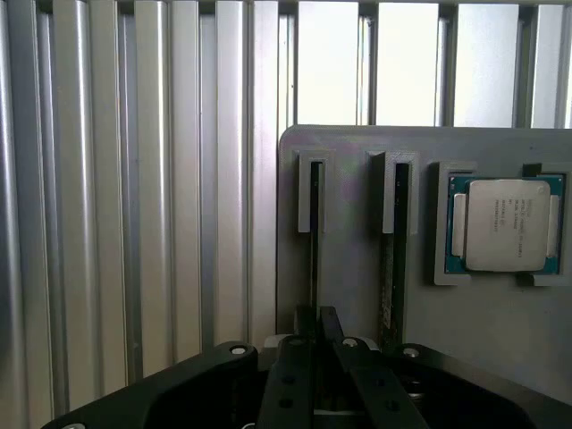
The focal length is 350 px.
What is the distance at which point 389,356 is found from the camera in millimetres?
101

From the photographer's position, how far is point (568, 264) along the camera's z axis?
0.529 ft

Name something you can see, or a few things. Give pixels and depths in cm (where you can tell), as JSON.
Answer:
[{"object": "processor chip", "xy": [505, 223], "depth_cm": 15.7}, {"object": "ram", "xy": [315, 240]}, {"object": "grey holder plate", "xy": [354, 206], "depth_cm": 17.1}]

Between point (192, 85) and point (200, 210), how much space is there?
6.4 centimetres

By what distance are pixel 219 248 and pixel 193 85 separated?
0.277 feet

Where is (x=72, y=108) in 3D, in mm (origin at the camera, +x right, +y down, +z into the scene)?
(-109, -57, 179)

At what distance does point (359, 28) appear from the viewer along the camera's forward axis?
0.176 metres

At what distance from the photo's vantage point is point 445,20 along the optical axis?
0.581 ft

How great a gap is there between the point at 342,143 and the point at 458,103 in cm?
6.4

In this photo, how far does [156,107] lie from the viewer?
0.589 ft

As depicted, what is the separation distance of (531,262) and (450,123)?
7.6 centimetres

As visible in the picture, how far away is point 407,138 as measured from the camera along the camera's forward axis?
0.554 feet

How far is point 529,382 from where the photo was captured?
17.7cm

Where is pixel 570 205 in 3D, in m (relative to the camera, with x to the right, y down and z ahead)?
(0.130, -0.006, 0.159)

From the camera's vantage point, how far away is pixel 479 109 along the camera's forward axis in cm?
17.7
